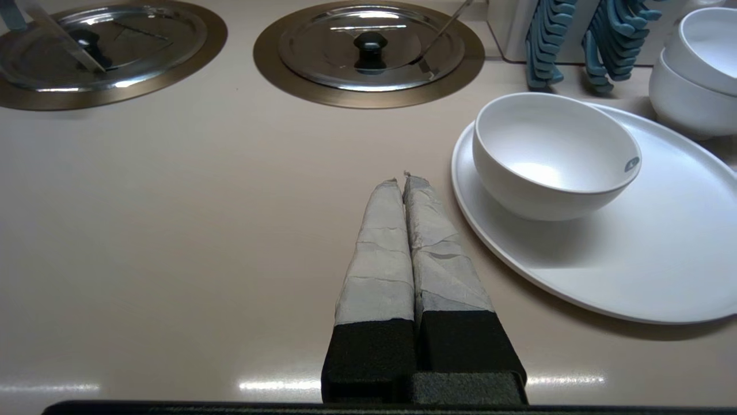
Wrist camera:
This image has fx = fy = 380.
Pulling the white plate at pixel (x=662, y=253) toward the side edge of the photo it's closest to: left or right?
right
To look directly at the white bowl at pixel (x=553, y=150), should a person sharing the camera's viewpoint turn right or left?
right
